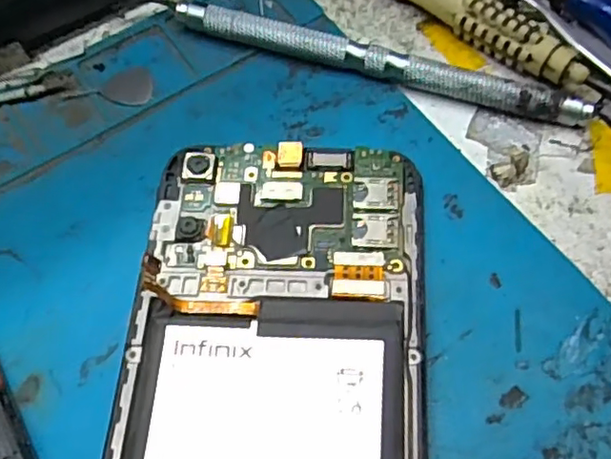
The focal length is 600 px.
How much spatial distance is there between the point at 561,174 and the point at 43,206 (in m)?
0.15

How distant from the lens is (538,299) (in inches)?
6.01

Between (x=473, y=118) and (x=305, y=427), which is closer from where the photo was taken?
(x=305, y=427)

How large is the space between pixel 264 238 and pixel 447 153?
6.1cm

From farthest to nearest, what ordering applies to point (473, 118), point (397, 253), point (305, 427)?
point (473, 118)
point (397, 253)
point (305, 427)

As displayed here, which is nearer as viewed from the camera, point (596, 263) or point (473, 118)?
point (596, 263)

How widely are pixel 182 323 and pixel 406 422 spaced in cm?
5.8

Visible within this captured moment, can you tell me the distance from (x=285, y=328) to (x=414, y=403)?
35 mm

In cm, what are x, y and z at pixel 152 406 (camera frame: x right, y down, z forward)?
(-3.5, 4.0, 13.8)

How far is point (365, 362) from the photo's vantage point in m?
0.14

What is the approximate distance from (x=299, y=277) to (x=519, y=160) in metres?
0.07

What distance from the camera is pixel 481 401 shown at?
5.56 inches

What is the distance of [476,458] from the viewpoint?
135mm

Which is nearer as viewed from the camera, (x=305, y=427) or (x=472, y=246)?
(x=305, y=427)

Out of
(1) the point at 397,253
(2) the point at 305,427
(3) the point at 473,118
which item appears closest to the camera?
(2) the point at 305,427

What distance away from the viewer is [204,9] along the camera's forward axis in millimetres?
194

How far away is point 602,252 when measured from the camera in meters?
0.16

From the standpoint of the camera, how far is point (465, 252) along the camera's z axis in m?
0.16

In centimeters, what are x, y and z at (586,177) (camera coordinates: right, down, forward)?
(8.1, -1.5, 17.1)

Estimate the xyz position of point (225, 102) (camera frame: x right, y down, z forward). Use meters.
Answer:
(-0.024, -0.039, 0.191)

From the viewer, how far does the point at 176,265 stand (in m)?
0.16

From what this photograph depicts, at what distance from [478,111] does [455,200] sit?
3.4 centimetres

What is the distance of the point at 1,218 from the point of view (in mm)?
176
